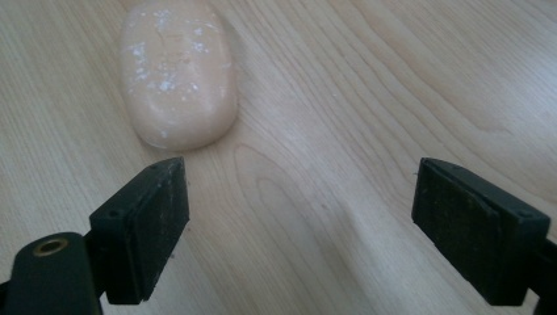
Seen from the camera, point column 319, row 239 lies at a depth of 138 millimeters.
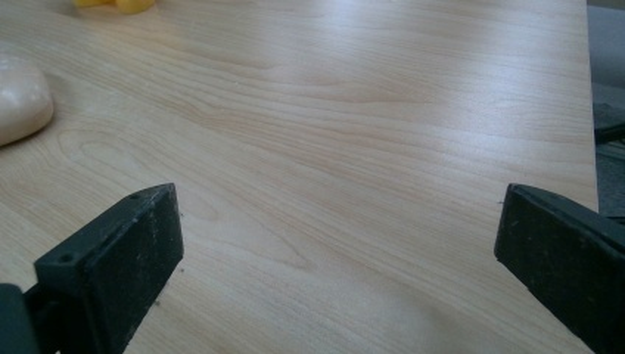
Seen from the camera, point column 472, row 207 lies at a depth of 143 millimeters.
